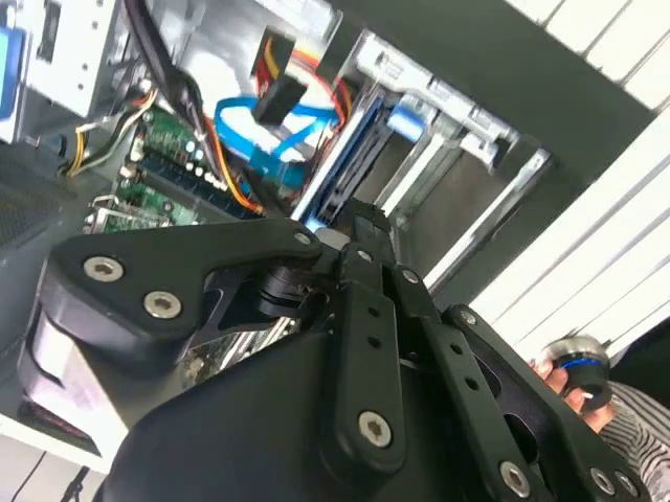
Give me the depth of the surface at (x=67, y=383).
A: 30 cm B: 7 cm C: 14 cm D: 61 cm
B
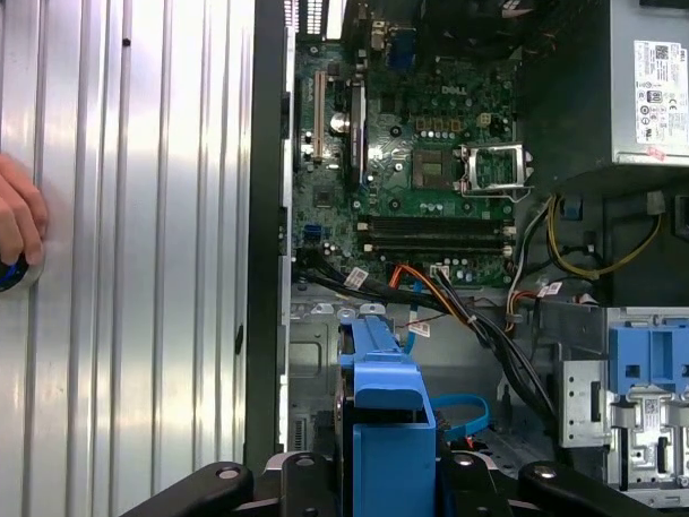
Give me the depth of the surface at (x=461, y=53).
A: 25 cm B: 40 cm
B
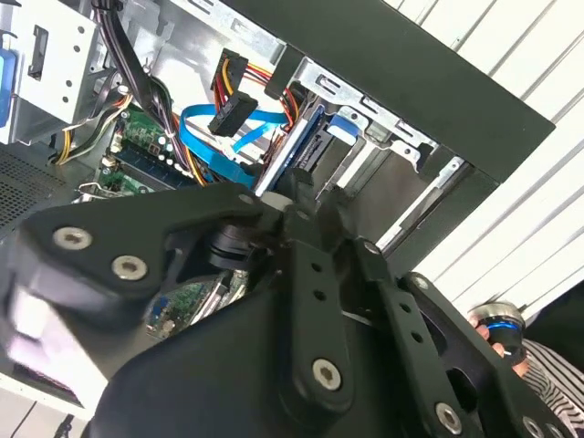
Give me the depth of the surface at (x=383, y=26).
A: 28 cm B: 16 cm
B
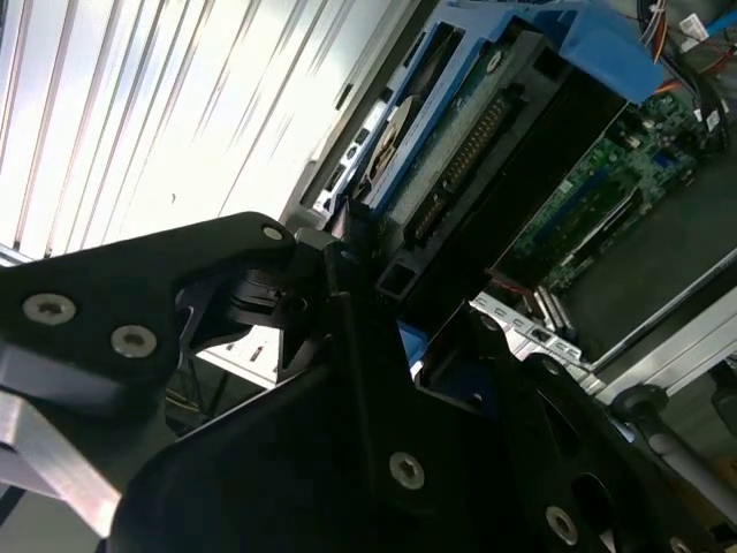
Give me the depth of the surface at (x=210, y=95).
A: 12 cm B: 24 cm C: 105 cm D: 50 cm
D
